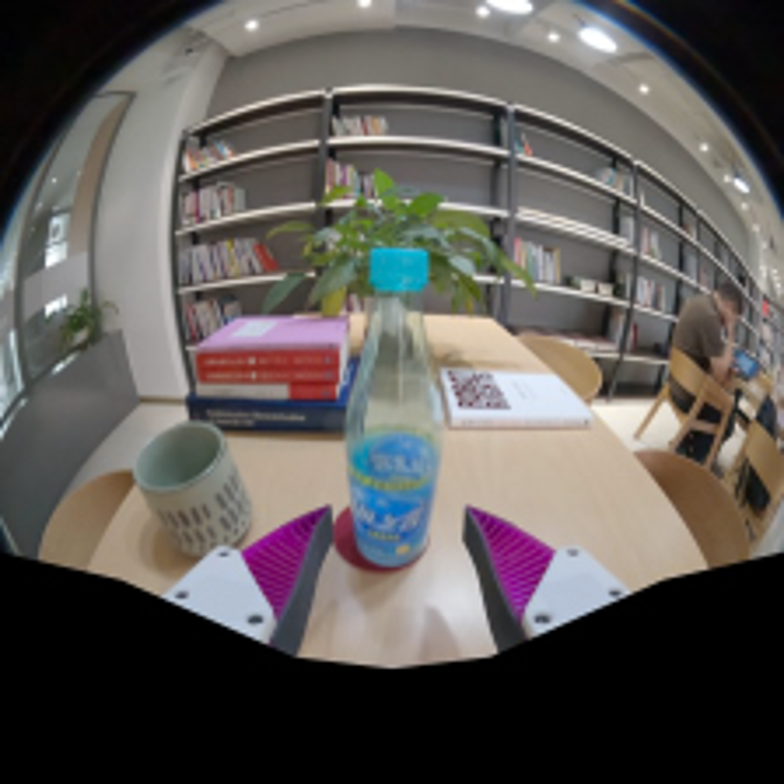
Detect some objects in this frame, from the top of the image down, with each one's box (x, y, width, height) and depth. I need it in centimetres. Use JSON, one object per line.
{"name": "red book", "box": [252, 242, 28, 31], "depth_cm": 169.1}
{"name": "clear plastic bottle", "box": [346, 248, 98, 319], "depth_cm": 15.5}
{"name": "pink book", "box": [196, 315, 154, 67], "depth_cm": 36.1}
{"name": "wooden chair", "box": [518, 332, 84, 70], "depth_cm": 82.9}
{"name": "blue book", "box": [186, 357, 174, 73], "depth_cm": 37.0}
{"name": "red book", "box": [196, 364, 147, 21], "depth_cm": 36.0}
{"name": "white book", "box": [441, 368, 151, 62], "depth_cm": 44.6}
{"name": "ceramic cup", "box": [133, 420, 119, 136], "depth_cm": 25.3}
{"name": "dark red coaster", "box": [332, 508, 98, 66], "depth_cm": 25.2}

